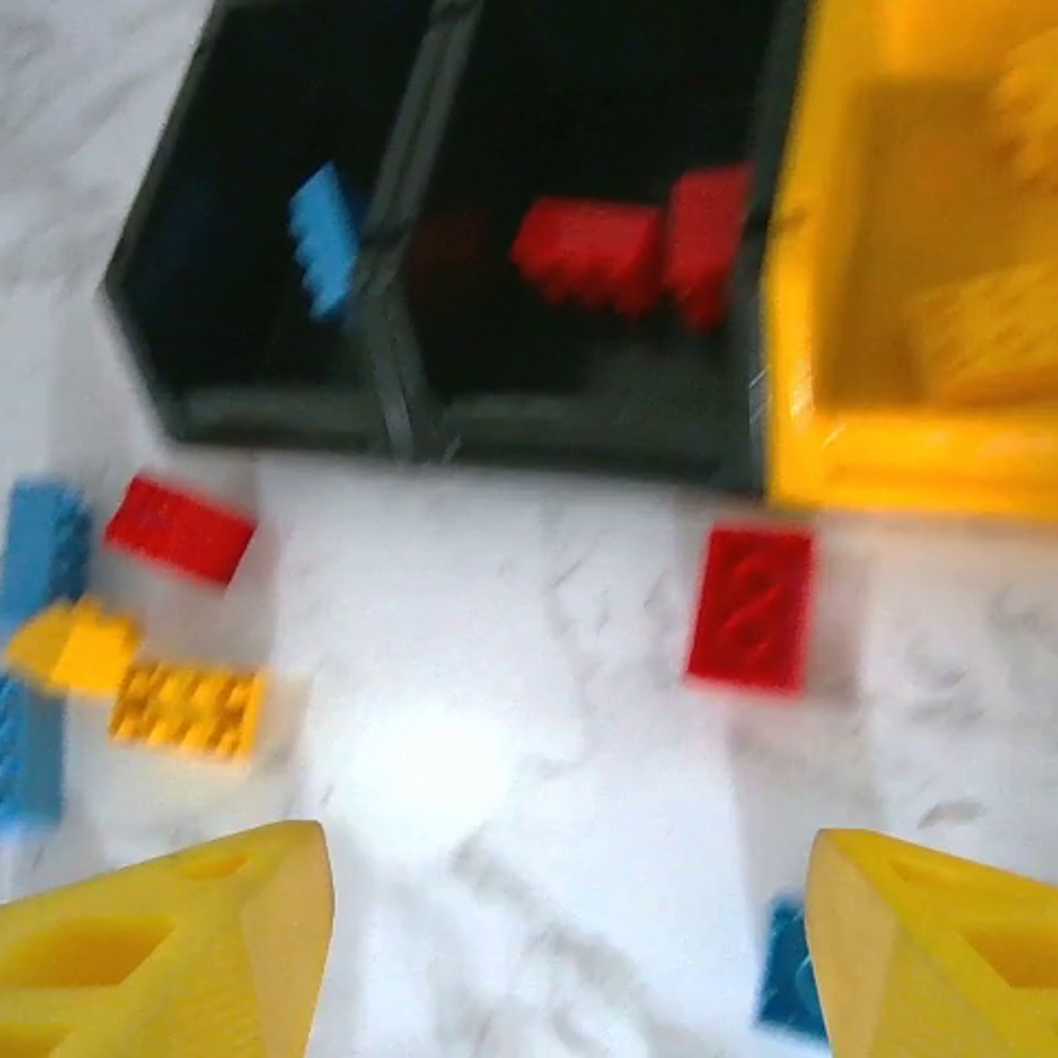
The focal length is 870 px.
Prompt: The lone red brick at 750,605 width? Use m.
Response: About 0.032 m across.

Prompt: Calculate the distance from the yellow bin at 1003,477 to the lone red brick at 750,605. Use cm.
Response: About 7.4 cm, straight-line.

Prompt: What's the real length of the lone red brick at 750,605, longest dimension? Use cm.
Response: It's 4.8 cm long.

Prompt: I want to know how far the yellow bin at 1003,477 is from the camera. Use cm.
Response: About 21.7 cm.

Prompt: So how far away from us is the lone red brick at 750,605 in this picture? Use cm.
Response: Around 25.0 cm.

